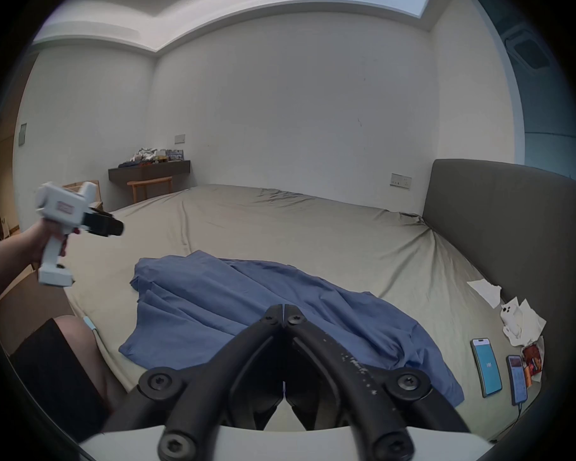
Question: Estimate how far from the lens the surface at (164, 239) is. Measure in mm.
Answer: 565 mm

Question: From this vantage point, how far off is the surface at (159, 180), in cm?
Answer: 121.7 cm

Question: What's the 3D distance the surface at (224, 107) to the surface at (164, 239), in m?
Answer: 1.428 m

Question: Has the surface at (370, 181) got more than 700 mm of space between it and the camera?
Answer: yes

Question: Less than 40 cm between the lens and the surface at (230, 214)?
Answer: no

